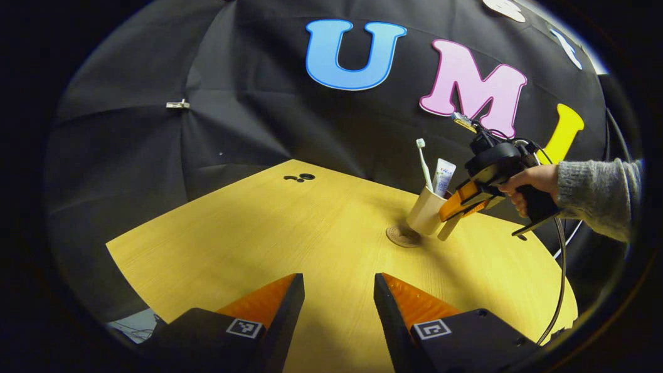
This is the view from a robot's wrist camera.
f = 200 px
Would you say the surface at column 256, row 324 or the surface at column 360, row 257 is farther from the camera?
the surface at column 360, row 257
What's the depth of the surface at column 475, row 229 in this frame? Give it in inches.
~20.2 in
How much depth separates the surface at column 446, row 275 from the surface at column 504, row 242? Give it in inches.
~5.4 in
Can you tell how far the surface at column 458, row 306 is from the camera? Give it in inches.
~9.2 in
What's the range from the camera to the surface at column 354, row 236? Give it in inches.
~16.3 in
